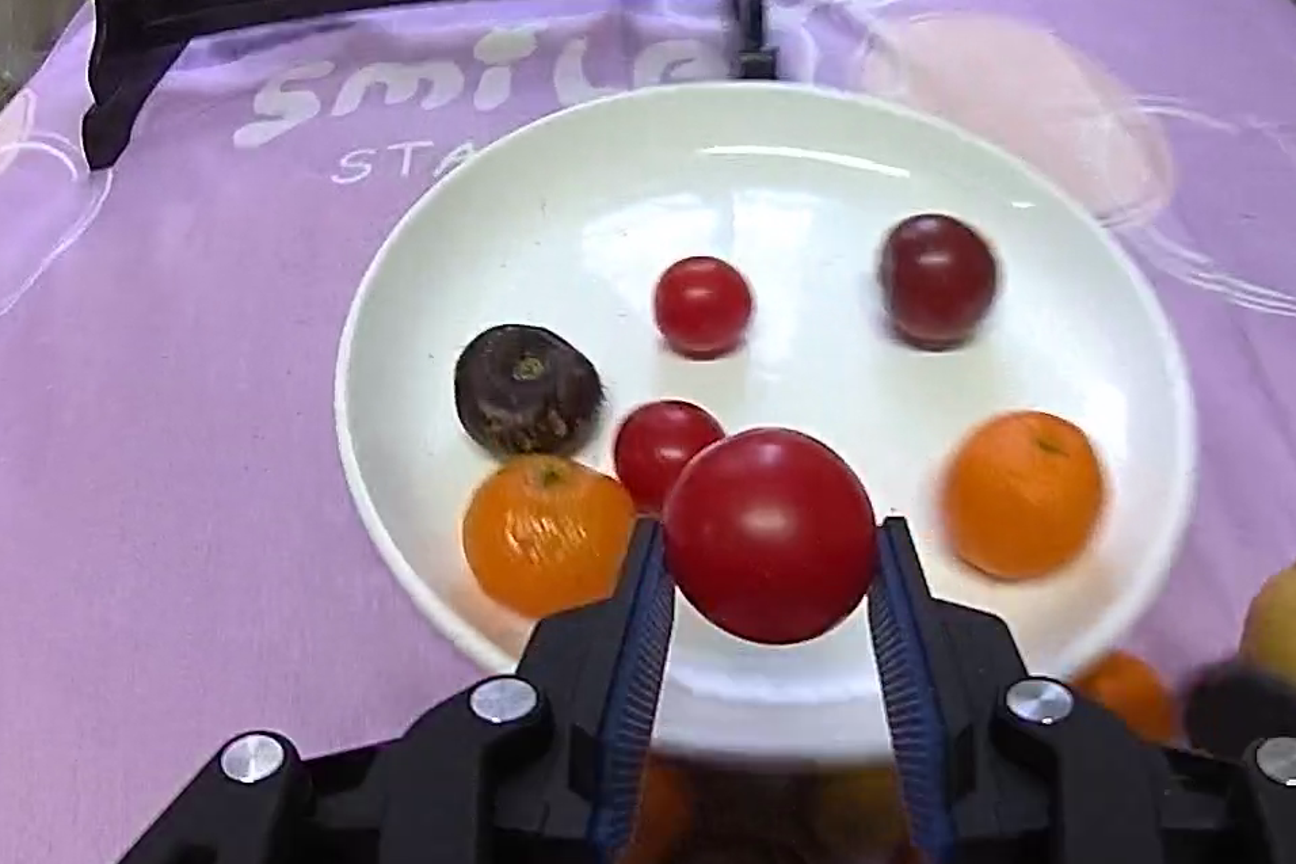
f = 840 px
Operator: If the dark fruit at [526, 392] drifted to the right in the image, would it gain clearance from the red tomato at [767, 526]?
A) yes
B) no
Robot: B)
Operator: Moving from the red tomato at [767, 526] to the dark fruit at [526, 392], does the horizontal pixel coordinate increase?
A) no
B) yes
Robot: A)
